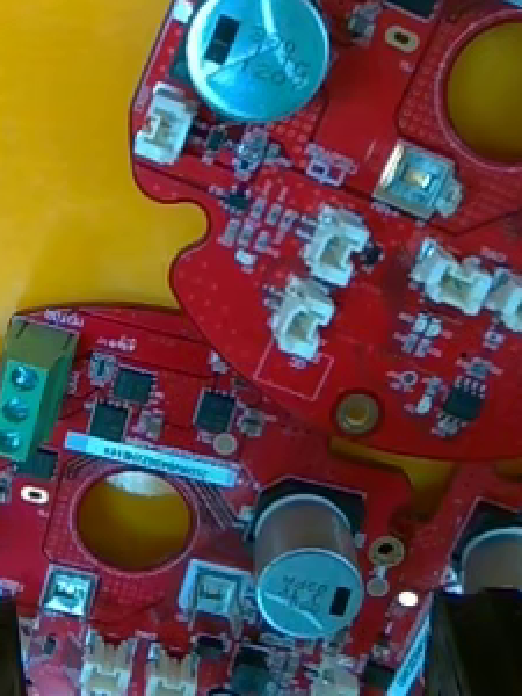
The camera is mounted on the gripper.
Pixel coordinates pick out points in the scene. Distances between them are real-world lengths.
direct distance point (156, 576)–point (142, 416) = 3.0 cm
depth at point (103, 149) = 12.9 cm
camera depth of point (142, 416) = 14.9 cm
